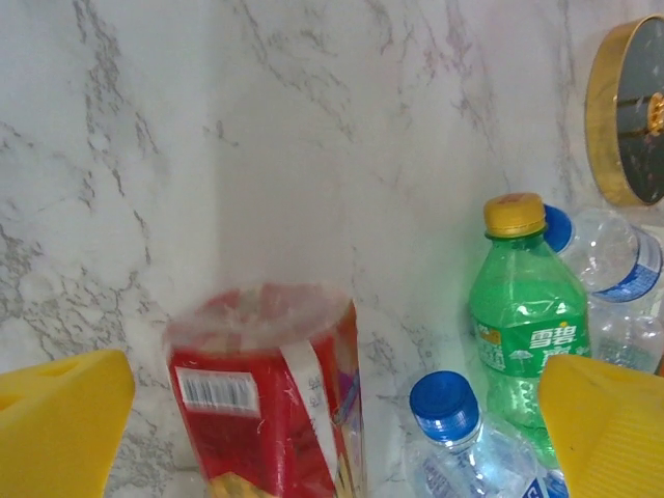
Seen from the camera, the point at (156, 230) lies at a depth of 15 cm.
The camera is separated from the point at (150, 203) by 15 cm.
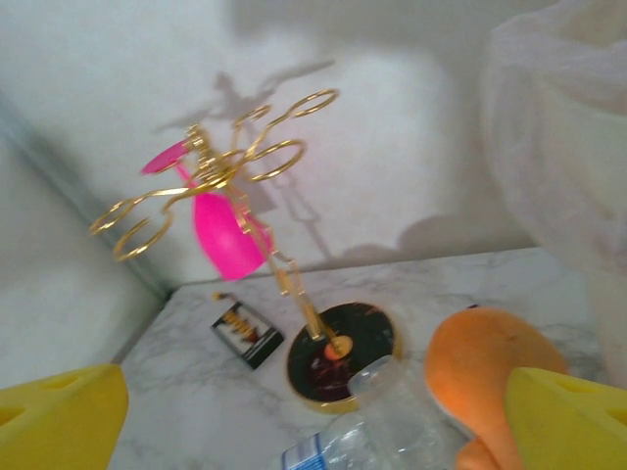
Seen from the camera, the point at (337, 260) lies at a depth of 66 cm.
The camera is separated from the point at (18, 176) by 69 cm.
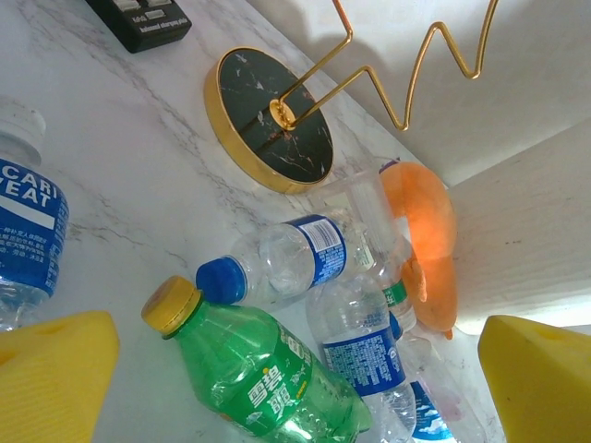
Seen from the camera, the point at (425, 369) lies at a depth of 31 cm.
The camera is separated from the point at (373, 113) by 58 cm.
